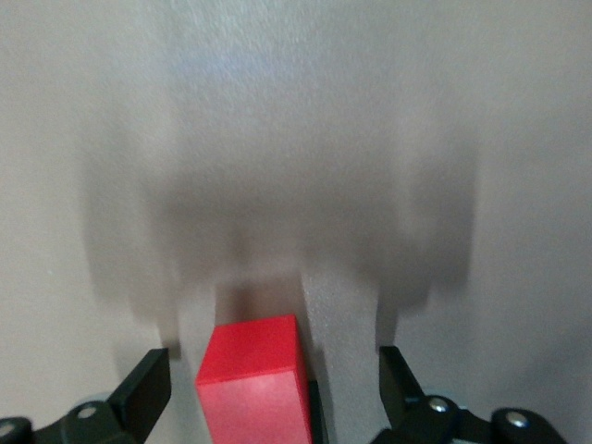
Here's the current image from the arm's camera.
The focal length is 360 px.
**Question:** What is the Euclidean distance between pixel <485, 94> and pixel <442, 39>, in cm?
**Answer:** 2.6 cm

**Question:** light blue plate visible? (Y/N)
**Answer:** N

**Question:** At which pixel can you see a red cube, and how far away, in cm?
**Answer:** <252, 380>, 11.8 cm

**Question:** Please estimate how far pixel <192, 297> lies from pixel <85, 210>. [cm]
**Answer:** 5.4 cm

